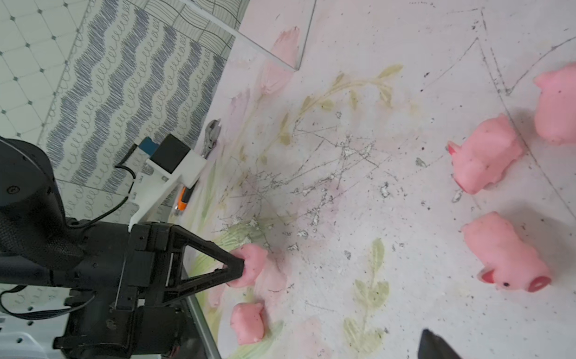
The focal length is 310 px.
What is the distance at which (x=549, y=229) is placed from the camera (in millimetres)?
169

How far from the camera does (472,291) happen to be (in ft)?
0.635

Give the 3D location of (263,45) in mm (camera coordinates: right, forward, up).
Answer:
(-41, 559, 224)

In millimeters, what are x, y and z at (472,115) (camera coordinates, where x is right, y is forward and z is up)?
(138, 222, 45)

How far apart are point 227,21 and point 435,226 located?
0.669m

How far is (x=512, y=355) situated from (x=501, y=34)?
0.203 meters

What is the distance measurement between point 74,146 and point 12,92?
0.121 meters

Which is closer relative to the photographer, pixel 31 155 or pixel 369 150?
pixel 31 155

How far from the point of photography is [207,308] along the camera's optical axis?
466 millimetres

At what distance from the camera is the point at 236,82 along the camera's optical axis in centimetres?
61.3

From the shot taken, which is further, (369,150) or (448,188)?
(369,150)

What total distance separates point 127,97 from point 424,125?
61.5 centimetres

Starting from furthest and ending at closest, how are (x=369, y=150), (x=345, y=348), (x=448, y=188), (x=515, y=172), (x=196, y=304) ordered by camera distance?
(x=196, y=304) > (x=369, y=150) > (x=345, y=348) > (x=448, y=188) > (x=515, y=172)

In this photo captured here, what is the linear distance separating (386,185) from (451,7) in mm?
156

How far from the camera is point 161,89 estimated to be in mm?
692

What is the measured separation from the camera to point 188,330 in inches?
18.70

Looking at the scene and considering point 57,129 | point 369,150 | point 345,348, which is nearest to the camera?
point 345,348

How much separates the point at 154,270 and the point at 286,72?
1.027ft

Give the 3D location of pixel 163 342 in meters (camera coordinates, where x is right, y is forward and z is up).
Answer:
(-0.181, 0.474, -0.224)

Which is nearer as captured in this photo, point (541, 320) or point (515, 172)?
point (541, 320)

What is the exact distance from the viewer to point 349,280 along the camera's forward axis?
0.273 m

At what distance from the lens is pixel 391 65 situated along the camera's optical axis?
300 mm

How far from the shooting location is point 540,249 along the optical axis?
0.558 ft
